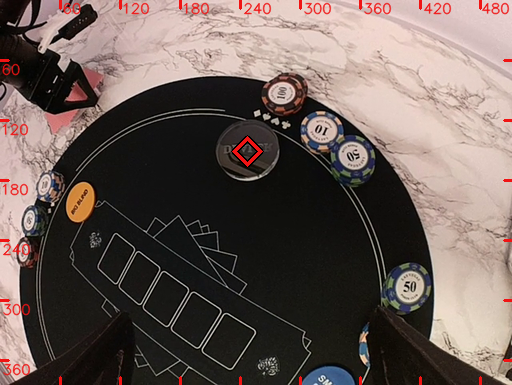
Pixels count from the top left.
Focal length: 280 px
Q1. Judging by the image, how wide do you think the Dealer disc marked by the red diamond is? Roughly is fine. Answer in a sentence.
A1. The breadth of the Dealer disc marked by the red diamond is about 6 cm.

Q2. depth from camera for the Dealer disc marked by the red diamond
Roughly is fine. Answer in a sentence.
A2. The camera is separated from the Dealer disc marked by the red diamond by 26 cm.

